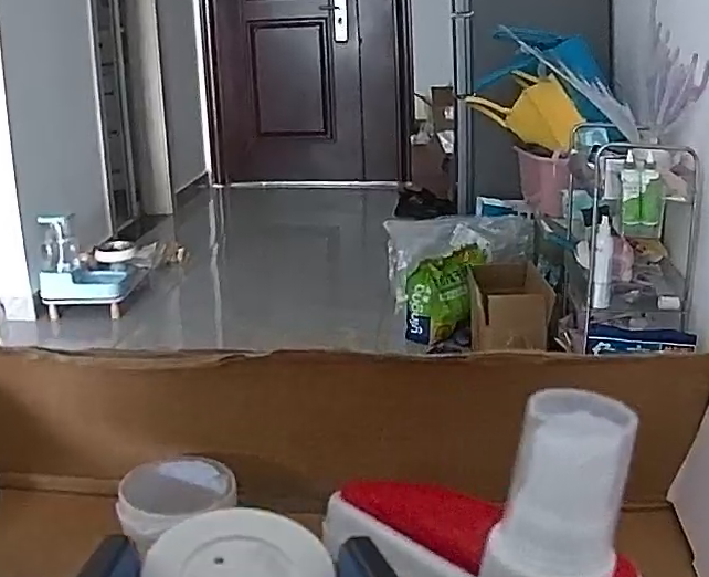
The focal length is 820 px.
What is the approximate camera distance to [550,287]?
2.150m

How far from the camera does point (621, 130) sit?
210.8cm

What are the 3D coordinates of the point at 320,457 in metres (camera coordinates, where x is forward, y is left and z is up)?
(0.325, 0.013, -0.067)

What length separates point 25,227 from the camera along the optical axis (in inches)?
107.30

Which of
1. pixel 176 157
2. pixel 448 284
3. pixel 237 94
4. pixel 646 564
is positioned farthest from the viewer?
pixel 237 94

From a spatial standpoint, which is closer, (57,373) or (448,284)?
(57,373)

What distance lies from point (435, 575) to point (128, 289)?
2821 mm

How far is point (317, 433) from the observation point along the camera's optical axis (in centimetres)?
32.2

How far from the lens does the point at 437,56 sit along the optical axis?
4.507 metres

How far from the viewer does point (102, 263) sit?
9.663 ft

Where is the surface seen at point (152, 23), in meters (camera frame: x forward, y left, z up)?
(3.841, 0.960, 1.325)

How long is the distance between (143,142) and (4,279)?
139.1 centimetres

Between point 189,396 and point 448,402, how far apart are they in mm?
102

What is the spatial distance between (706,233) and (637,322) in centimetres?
27.0

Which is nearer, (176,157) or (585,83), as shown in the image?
(585,83)

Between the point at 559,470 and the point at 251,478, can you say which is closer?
the point at 559,470

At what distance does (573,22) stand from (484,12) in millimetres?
320

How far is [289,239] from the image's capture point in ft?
12.294

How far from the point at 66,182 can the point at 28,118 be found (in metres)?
0.403

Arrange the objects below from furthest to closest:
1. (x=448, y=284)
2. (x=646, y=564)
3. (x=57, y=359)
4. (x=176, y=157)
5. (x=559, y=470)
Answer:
1. (x=176, y=157)
2. (x=448, y=284)
3. (x=57, y=359)
4. (x=646, y=564)
5. (x=559, y=470)

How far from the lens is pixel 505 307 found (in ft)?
6.984

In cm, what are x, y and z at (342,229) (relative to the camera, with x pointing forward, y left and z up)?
(387.8, 5.2, 27.8)

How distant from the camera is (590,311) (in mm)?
1905
